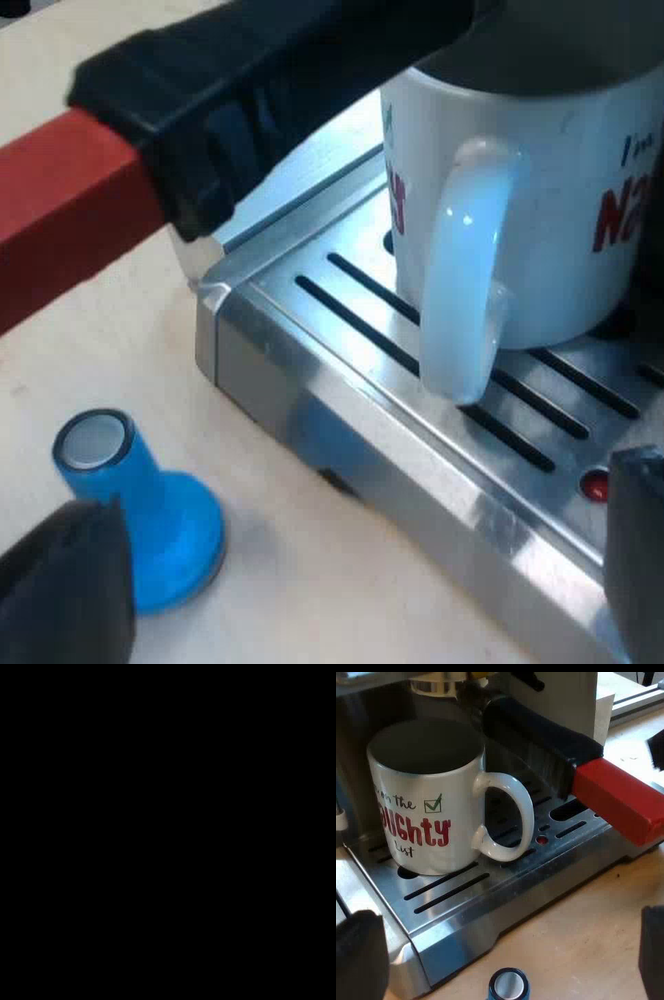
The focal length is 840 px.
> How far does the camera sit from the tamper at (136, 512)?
It's 261 millimetres away.
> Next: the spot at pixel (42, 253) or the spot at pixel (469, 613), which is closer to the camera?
The spot at pixel (42, 253) sits closer.
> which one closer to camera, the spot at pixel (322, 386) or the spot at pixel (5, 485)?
Should be the spot at pixel (322, 386).
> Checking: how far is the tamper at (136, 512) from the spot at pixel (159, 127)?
Approximately 164 millimetres.
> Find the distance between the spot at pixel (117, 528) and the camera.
106 millimetres or so.
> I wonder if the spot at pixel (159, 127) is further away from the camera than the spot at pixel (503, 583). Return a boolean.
False
